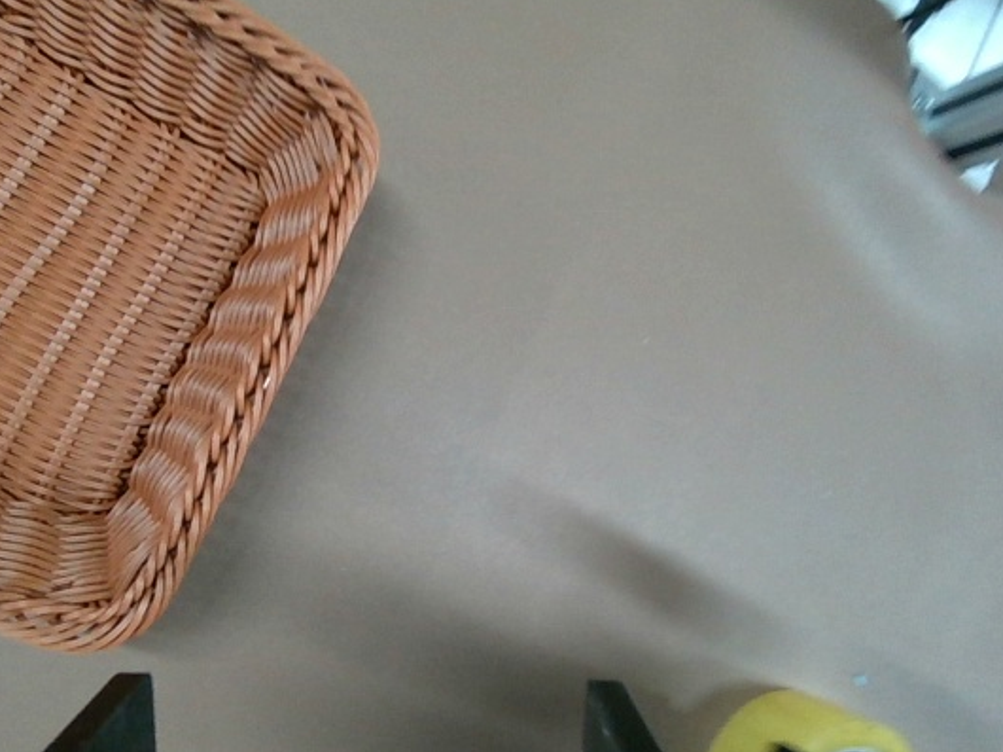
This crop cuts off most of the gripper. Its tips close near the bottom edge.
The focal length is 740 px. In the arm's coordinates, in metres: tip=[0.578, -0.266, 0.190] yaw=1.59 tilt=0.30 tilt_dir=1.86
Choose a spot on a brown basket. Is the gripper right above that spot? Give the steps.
Brown basket: pixel (89, 188)
Going straight down, the gripper lands at: (279, 572)
Offset right in the image ≈ -0.079 m
Offset up in the image ≈ 0.174 m
Image right, in the arm's axes = (cos(yaw), sin(yaw)) = (cos(1.59), sin(1.59)) = (-0.019, 1.000)
Image up, in the arm's axes = (-sin(yaw), cos(yaw)) = (-1.000, -0.019)
Move = offset right × image right + offset up × image up = -0.079 × (-0.019, 1.000) + 0.174 × (-1.000, -0.019) = (-0.172, -0.082) m
Target = tip + move = (0.578, -0.266) + (-0.172, -0.082) = (0.406, -0.348) m
Distance to move = √((-0.172)² + (-0.082)²) = 0.191 m
Lined up (within 0.02 m)? 0.191 ≥ 0.02, so no
